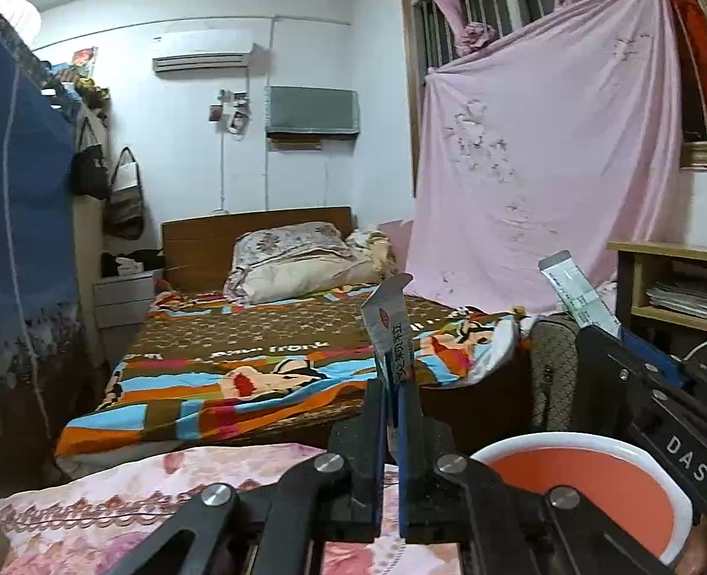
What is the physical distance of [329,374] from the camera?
925 mm

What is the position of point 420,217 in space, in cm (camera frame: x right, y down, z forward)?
(35.9, -38.0, 190.5)

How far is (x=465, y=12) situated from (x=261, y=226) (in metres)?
1.910

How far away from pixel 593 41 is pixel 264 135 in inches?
90.15

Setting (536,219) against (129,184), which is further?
(129,184)

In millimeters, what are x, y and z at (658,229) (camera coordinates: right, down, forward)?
(814, -169, 712)

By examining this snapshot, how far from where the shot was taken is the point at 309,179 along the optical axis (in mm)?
2712

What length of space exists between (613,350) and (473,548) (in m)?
0.135

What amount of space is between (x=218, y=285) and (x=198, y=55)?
174.5 centimetres

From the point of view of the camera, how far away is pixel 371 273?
7.453 feet

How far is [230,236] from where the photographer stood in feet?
8.021

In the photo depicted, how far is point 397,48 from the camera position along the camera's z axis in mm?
2001

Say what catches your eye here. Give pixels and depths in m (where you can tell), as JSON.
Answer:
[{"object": "pink floral cover", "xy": [102, 516]}, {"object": "colourful blanket", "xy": [255, 375], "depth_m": 0.928}]

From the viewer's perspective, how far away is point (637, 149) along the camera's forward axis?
774 millimetres

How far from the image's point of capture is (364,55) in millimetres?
2452

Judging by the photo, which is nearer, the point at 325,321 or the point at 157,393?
the point at 157,393

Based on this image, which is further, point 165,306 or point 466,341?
point 165,306

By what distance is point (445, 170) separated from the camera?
1.719 metres
